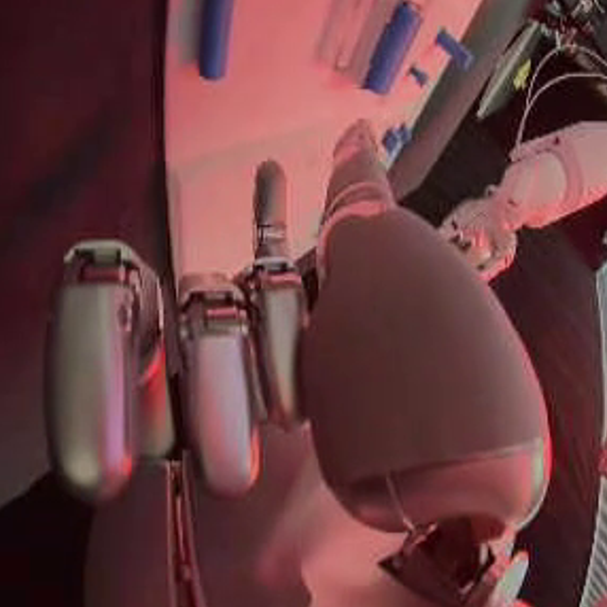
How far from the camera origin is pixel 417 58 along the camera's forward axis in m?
0.24

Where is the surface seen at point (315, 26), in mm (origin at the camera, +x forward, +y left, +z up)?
(143, -5, 138)

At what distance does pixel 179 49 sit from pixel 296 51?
78 mm

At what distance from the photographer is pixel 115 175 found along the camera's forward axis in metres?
0.13

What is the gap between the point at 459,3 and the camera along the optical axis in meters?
0.21

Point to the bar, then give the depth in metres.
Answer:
(217,7), 0.088 metres

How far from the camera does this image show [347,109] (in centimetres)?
23.2

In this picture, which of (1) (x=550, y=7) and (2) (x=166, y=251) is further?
(1) (x=550, y=7)

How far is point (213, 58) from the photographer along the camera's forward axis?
10.4 centimetres

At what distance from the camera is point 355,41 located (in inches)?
6.18

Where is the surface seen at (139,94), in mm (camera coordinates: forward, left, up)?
(109, 82, 76)

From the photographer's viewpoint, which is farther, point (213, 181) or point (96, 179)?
point (213, 181)

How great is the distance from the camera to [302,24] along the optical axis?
0.446 ft

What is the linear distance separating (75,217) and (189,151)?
7.4 centimetres

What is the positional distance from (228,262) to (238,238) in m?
0.02

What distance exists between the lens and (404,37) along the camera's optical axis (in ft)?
0.52

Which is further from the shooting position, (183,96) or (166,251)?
(166,251)

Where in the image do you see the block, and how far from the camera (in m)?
(387, 45), 0.163 m

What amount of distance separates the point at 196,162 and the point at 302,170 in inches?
4.61
